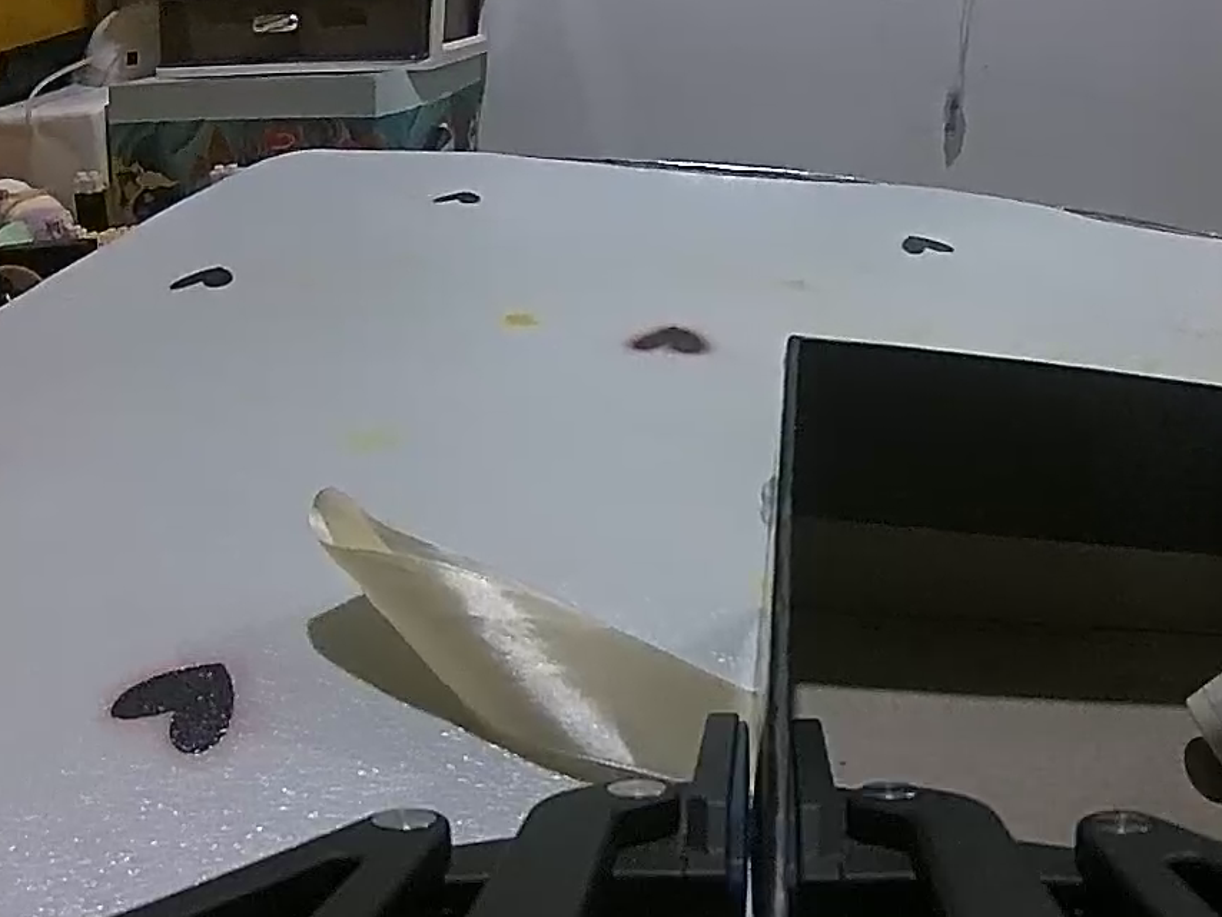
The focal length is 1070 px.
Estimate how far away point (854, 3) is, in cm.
111.7
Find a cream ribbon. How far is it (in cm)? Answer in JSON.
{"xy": [515, 645], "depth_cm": 20.9}
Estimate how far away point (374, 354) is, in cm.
36.9
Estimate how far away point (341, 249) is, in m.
0.47
